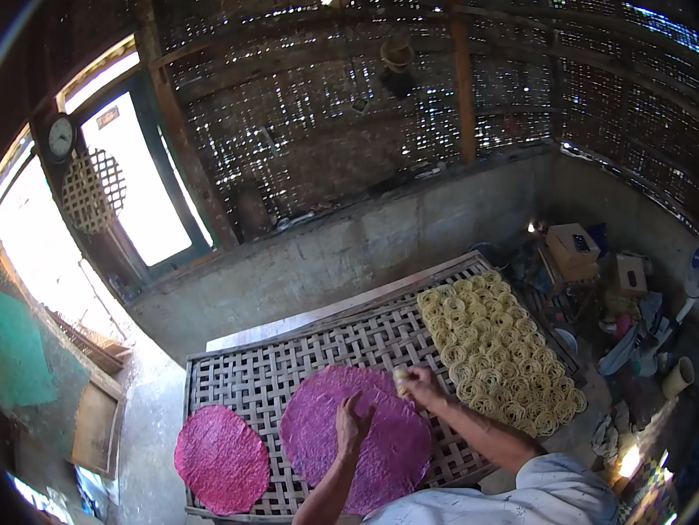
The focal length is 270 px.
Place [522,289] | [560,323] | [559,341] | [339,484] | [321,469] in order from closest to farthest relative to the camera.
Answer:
[339,484] → [321,469] → [559,341] → [560,323] → [522,289]

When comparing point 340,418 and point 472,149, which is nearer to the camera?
point 340,418

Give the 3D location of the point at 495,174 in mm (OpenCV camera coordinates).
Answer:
(997, -605, 1578)

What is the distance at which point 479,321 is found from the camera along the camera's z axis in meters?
0.723

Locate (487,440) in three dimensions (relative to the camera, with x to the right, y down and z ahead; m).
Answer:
(0.242, 0.319, 0.354)

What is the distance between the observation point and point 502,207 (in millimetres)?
1727

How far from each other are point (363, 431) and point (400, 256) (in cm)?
123.5

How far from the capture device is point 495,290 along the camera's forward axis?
77.9 cm

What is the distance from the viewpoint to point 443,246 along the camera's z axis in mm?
1706

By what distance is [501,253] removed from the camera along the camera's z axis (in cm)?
161.6

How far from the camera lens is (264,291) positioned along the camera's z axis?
1.381 meters

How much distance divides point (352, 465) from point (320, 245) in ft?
3.483

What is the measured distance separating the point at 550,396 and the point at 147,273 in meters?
1.643

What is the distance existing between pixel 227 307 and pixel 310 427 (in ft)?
3.050

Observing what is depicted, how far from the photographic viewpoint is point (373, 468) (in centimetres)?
48.8

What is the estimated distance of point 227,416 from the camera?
630 mm

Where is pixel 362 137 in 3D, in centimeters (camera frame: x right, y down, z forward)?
(5.8, -60.7, 121.1)

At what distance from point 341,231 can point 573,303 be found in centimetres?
153.0

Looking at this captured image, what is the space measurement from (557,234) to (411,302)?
897mm

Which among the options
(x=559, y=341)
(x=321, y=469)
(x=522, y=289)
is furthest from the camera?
(x=522, y=289)

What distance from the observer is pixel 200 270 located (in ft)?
3.841

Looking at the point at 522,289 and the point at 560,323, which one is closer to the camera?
the point at 560,323

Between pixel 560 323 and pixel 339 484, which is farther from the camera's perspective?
pixel 560 323
